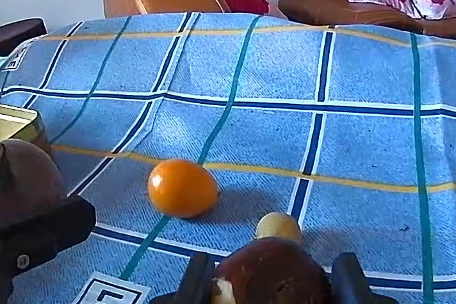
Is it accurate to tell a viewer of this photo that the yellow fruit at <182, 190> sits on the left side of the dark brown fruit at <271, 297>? yes
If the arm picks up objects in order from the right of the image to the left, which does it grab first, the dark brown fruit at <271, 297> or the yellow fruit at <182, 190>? the dark brown fruit
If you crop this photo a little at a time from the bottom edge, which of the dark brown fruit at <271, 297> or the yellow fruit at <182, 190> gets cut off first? the dark brown fruit
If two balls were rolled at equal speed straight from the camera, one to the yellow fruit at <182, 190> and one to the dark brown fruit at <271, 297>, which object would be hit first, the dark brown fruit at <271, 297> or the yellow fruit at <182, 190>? the dark brown fruit
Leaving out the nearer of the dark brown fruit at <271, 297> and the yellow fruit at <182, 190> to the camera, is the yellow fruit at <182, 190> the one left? yes
